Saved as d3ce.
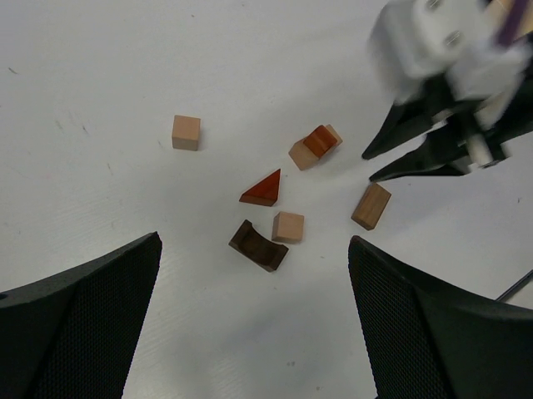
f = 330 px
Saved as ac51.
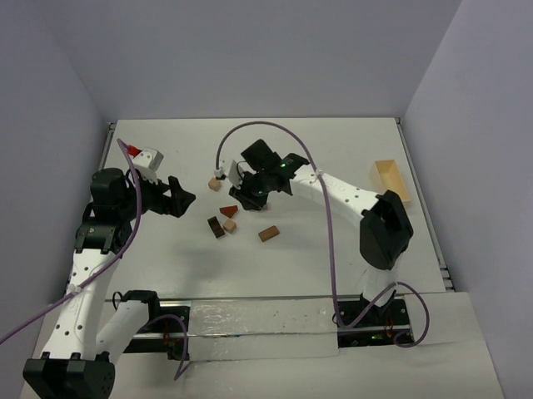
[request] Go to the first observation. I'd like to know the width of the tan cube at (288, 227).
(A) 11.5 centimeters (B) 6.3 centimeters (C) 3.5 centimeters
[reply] C
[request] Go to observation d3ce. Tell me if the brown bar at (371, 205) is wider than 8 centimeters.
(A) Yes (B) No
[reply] B
